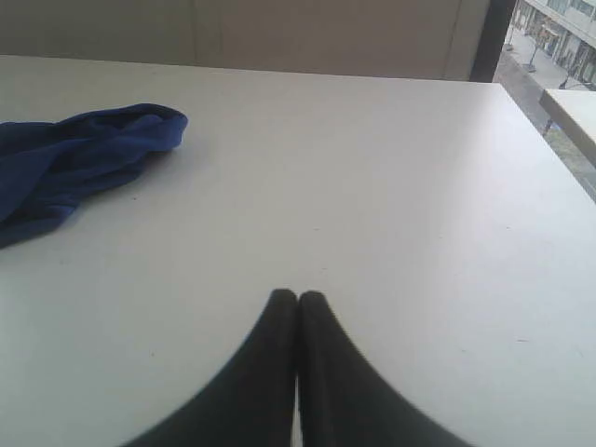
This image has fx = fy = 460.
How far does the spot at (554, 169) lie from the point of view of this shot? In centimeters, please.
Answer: 48.9 centimeters
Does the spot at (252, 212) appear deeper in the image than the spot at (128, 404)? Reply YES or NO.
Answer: YES
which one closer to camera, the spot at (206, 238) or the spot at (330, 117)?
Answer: the spot at (206, 238)
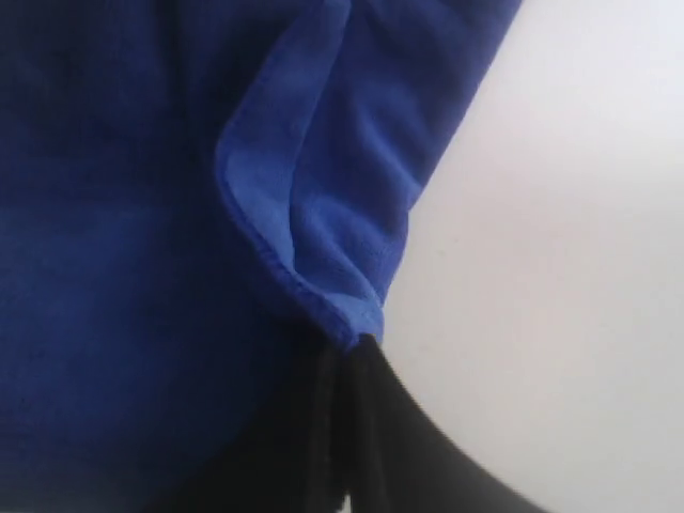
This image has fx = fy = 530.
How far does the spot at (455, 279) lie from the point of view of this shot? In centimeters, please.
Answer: 25.6 centimeters
